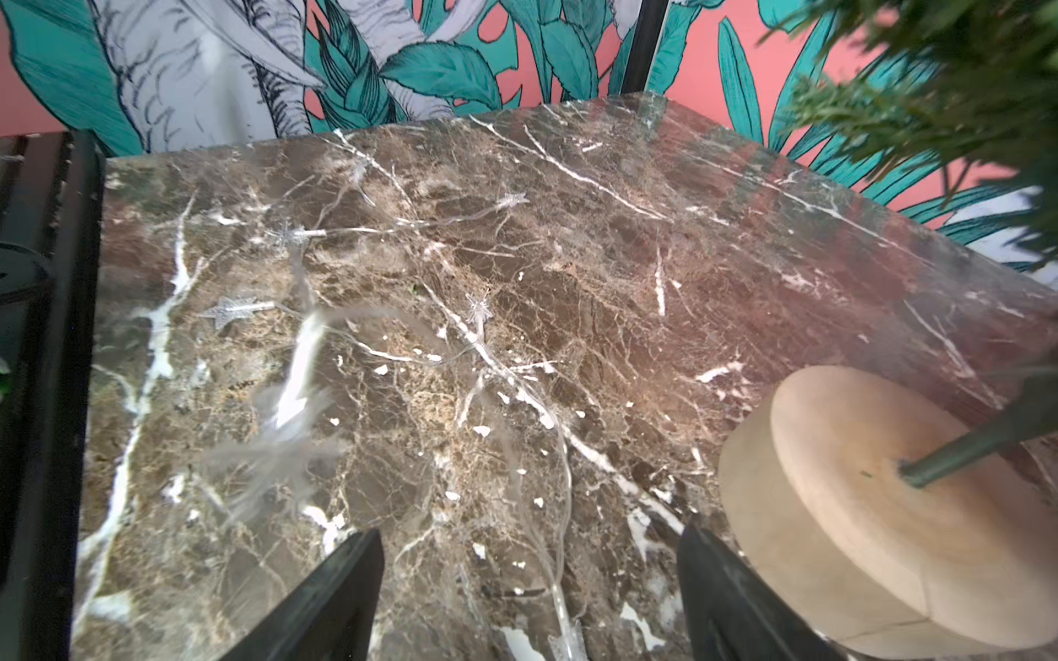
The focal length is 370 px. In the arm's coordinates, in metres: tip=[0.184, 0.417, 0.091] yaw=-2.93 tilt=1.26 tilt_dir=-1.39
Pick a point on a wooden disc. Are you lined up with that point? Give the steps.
Wooden disc: pixel (916, 572)
Spot straight below the gripper: (506, 619)
Gap right in the picture ≈ 0.139 m
Gap up in the picture ≈ 0.008 m
Picture right, in the arm's axes = (cos(yaw), sin(yaw)) = (cos(-2.93), sin(-2.93)) = (-0.978, -0.210)
Picture up, in the arm's axes = (-sin(yaw), cos(yaw)) = (0.210, -0.978)
Move = gap right * picture right + gap up * picture up = 0.139 * (-0.978, -0.210) + 0.008 * (0.210, -0.978) = (-0.134, -0.037) m
Goal = tip + move = (0.184, 0.417) + (-0.134, -0.037) = (0.050, 0.380) m
Distance to move = sqrt((-0.134)^2 + (-0.037)^2) = 0.139 m
Lined up (within 0.02 m)? 0.139 >= 0.02, so no
